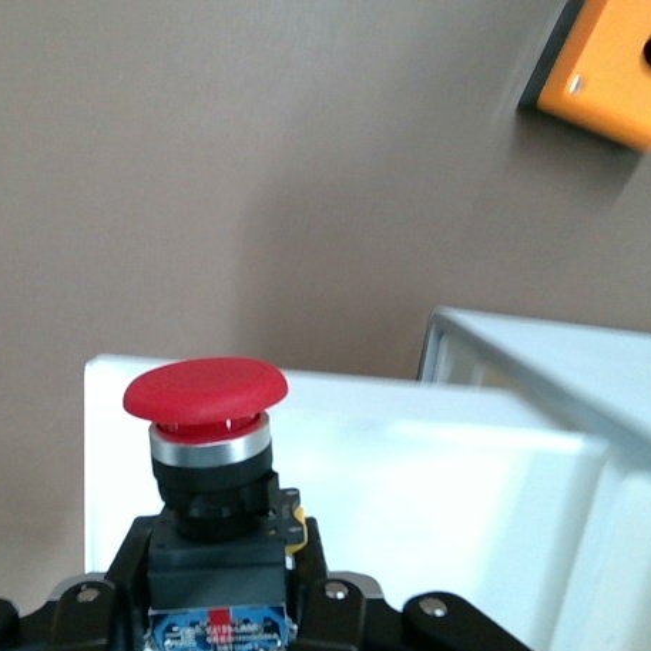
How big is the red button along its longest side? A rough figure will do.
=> 4 cm, roughly.
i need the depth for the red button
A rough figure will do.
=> 13 cm from the camera.
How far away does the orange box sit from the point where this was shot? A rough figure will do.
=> I'd estimate 29 cm.
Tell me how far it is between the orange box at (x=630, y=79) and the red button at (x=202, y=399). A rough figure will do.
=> Roughly 31 cm.
